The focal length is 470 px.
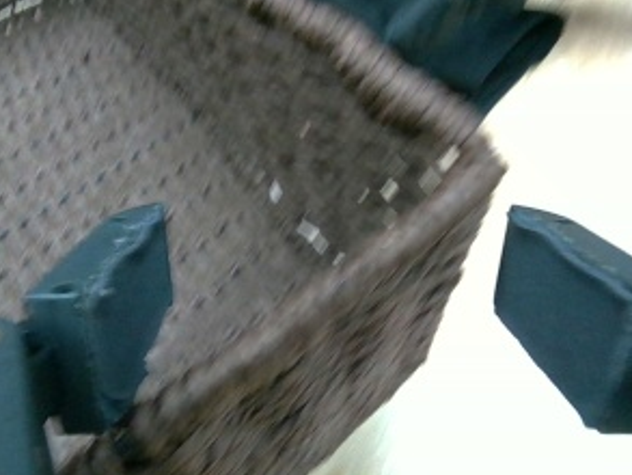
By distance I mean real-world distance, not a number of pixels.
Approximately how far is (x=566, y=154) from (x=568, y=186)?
0.023 meters

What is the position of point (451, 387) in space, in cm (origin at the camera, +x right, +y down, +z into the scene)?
(5.4, 6.0, 18.8)

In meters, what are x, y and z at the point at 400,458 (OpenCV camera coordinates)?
(0.031, 0.083, 0.175)

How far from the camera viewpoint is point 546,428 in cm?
17.8

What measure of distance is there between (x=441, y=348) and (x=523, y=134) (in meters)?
0.137

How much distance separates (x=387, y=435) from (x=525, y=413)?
5.4 cm

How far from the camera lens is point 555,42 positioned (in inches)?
11.85

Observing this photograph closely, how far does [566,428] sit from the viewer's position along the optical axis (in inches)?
7.01

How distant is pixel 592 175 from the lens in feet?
0.806

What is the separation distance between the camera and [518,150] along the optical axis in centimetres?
25.6

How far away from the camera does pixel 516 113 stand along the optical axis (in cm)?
27.2

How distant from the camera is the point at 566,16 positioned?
1.046 ft

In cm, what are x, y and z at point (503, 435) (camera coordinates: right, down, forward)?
(7.1, 7.5, 17.8)

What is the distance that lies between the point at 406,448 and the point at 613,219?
151 millimetres

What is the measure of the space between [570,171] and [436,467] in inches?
6.53

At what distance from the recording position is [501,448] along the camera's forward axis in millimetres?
175

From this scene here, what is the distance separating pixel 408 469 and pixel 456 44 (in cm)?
23.1

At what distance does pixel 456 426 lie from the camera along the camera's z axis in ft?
0.591
